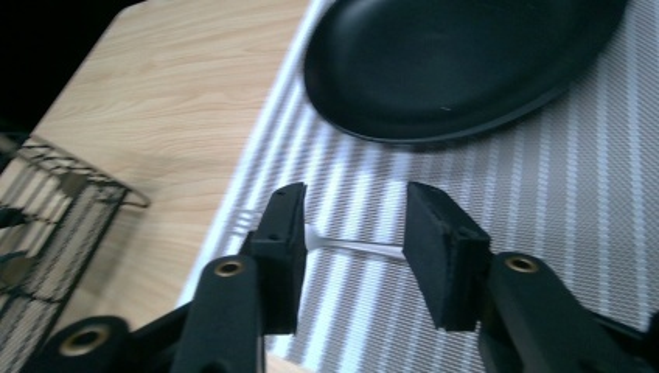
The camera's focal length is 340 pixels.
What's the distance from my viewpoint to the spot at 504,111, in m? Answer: 0.180 meters
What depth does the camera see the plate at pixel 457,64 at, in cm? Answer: 22.8 centimeters
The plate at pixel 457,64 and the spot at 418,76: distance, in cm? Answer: 2.6 centimeters
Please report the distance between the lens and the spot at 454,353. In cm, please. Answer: 16.2 centimeters
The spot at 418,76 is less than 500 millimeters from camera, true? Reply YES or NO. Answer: YES
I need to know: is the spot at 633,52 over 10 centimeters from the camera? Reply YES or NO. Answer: YES
